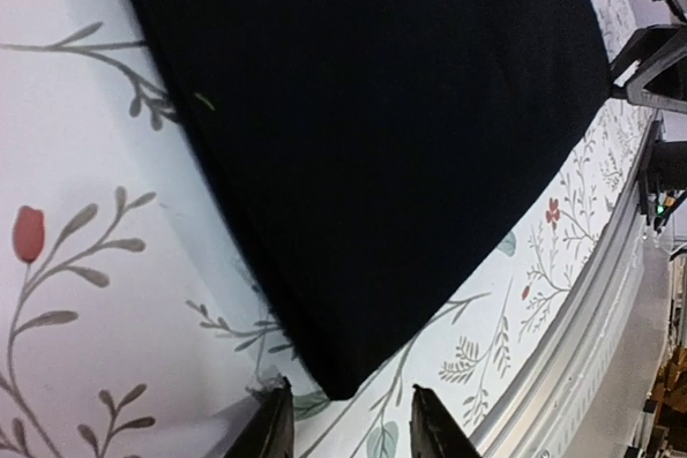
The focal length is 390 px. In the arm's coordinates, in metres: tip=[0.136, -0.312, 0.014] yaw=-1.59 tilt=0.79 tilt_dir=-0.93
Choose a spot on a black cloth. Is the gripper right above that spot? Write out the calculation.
Black cloth: at (398, 87)
Where the gripper would land: (328, 391)
Gap right in the picture: about 0.022 m
Gap up in the picture: about 0.086 m
Picture right, in the arm's axes = (cos(yaw), sin(yaw)) = (cos(-1.59), sin(-1.59)) = (-0.019, -1.000)
Picture up, in the arm's axes = (-sin(yaw), cos(yaw)) = (1.000, -0.019)
Move = gap right * picture right + gap up * picture up = 0.022 * (-0.019, -1.000) + 0.086 * (1.000, -0.019) = (0.086, -0.024) m
New position = tip + move = (0.136, -0.312) + (0.086, -0.024) = (0.222, -0.336) m
Distance to move = sqrt(0.086^2 + (-0.024)^2) = 0.089 m
Lined up (within 0.02 m)? 0.089 >= 0.02, so no
